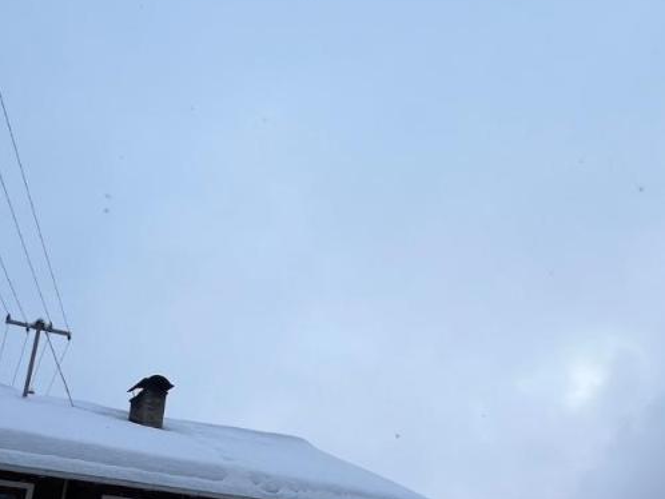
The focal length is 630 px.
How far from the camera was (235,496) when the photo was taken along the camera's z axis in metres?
16.8

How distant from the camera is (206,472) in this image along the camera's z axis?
17144 mm

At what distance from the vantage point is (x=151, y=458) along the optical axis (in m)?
16.8

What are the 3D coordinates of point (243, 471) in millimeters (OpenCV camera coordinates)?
(-2578, 6724, 17954)

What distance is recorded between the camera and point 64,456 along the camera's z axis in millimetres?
15419

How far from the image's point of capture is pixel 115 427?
19621 millimetres

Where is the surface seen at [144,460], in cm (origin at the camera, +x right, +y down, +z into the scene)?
(-493, 585, 1666)

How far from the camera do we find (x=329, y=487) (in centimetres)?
1917

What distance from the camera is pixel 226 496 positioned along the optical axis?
55.5ft

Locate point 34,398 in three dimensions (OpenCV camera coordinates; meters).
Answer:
(-9.39, 5.13, 20.92)

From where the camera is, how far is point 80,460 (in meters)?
15.5

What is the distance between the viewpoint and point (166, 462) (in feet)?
55.4
